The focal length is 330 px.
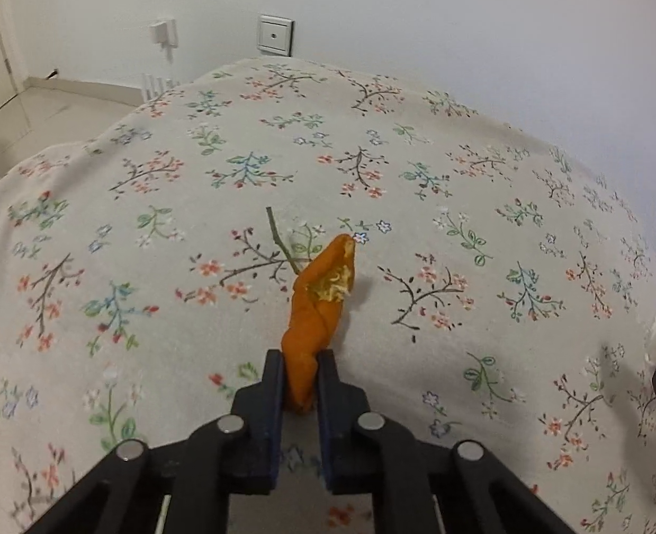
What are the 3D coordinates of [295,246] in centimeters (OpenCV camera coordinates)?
(-1.7, -1.1, 17.3)

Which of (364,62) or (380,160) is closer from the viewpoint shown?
(380,160)

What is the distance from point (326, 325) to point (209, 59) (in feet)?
2.728

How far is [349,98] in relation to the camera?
0.901 ft

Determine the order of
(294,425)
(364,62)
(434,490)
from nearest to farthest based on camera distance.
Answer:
(434,490) → (294,425) → (364,62)

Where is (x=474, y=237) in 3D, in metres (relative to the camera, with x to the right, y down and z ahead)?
(0.095, -0.020, 0.195)

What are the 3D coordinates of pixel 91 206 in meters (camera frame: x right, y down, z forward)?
(-0.153, -0.042, 0.169)

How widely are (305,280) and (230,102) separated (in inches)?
8.51

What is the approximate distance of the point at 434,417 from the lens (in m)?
0.123

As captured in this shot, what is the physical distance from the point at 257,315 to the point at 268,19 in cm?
66.3

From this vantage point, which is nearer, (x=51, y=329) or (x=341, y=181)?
(x=51, y=329)

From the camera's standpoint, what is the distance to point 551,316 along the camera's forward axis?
166mm

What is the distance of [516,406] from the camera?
0.129m

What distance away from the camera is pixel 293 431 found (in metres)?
0.112

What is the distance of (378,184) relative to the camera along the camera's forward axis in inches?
8.42

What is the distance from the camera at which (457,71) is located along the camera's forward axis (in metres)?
0.450

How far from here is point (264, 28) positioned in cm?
54.5

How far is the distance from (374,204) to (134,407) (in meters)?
0.173

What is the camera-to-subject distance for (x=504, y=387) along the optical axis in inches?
5.33

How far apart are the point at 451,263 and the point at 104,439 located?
196 millimetres

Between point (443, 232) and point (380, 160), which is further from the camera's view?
point (380, 160)

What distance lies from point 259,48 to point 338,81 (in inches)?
18.15

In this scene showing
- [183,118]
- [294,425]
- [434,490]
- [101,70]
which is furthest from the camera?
[101,70]
